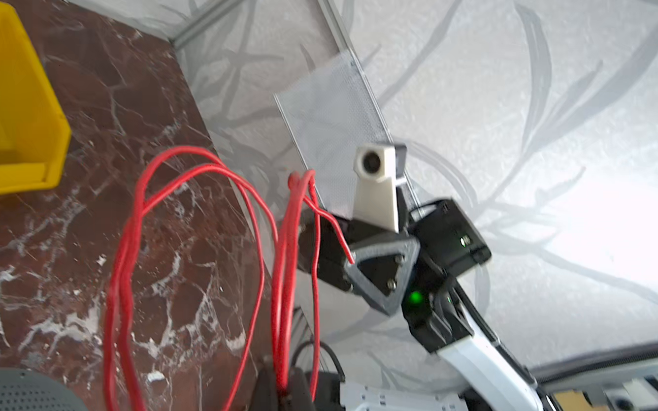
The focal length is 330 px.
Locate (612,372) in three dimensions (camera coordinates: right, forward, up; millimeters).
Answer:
(552, 755, -309)

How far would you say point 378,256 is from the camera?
11.83 inches

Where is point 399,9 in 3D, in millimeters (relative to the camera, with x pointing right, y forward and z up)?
(145, 725, 391)

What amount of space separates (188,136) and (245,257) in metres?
0.28

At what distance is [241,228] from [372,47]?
0.48 metres

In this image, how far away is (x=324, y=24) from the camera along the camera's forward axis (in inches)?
29.57

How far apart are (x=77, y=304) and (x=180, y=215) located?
0.24m

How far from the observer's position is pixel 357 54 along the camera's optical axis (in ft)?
2.48

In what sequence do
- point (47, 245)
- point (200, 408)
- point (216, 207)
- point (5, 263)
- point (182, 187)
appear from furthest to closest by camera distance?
point (216, 207) > point (182, 187) > point (200, 408) > point (47, 245) > point (5, 263)

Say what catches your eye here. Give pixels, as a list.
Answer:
- red cable [284,270]

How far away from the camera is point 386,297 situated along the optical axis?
0.29 meters

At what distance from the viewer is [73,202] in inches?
14.96

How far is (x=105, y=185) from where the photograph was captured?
43.5 centimetres

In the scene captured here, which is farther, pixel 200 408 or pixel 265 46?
pixel 265 46

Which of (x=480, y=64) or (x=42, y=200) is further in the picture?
(x=480, y=64)

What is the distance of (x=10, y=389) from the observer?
0.718 ft

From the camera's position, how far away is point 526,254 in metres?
0.77

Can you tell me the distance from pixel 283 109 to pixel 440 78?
1.107 feet
